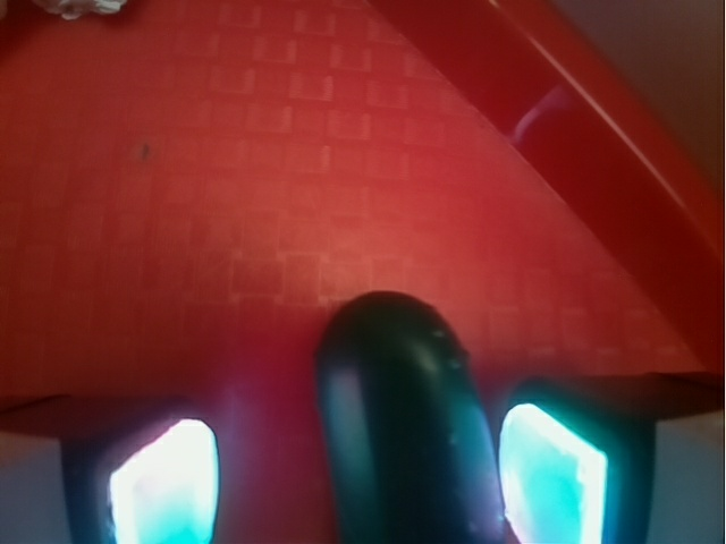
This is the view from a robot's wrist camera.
The surface at (312, 244) appears at a camera distance of 0.074 m.
Taking depth into account, the surface at (317, 515) and the surface at (49, 44) are 0.112 m apart.
Relative to the camera, the surface at (317, 515) sits at a depth of 0.069 m.
The surface at (237, 116) is at a depth of 0.076 m.
Measured from the camera, the surface at (294, 448) is 0.070 m away.
The distance from the camera to the surface at (49, 44) is 0.072 m.
